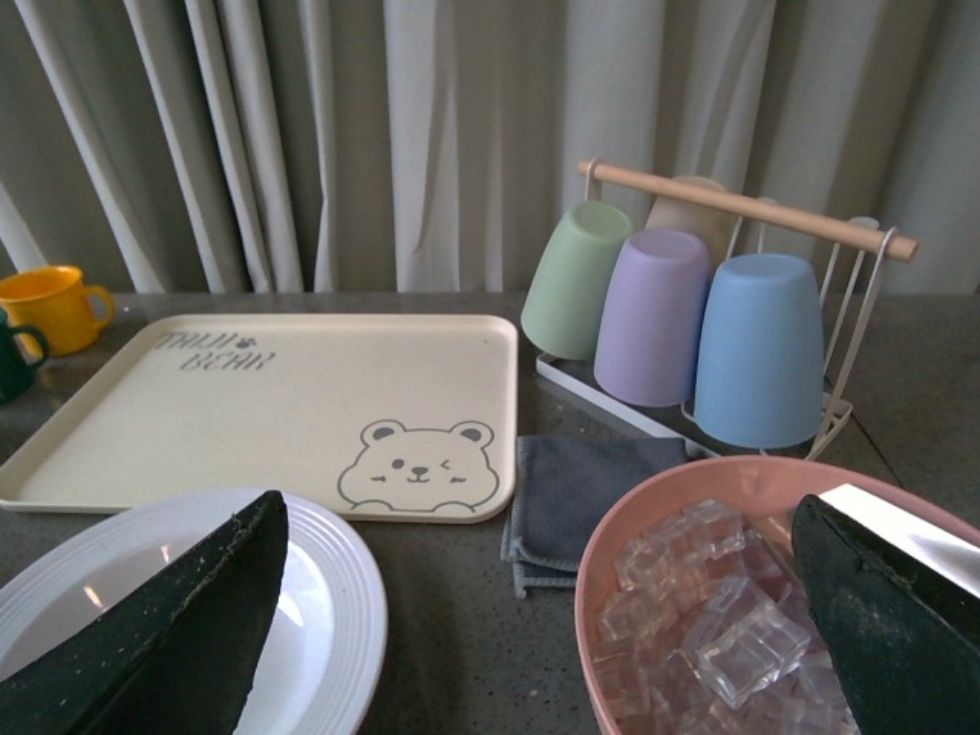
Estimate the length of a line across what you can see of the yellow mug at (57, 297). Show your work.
True span ≈ 6.8 cm
Edges: (35, 326), (79, 270)
Span in pixels = √((79 - 35)² + (326 - 270)²) = 71 px
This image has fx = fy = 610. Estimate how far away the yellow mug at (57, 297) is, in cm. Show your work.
Distance = focal length × true span / span in pixels = 610 × 6.8 / 71 = 58.4 cm
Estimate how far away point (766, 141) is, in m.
0.591
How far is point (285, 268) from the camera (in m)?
0.691
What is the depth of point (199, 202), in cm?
64.3
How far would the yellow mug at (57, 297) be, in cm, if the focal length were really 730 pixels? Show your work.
Distance = focal length × true span / span in pixels = 730 × 6.8 / 71 = 69.9 cm
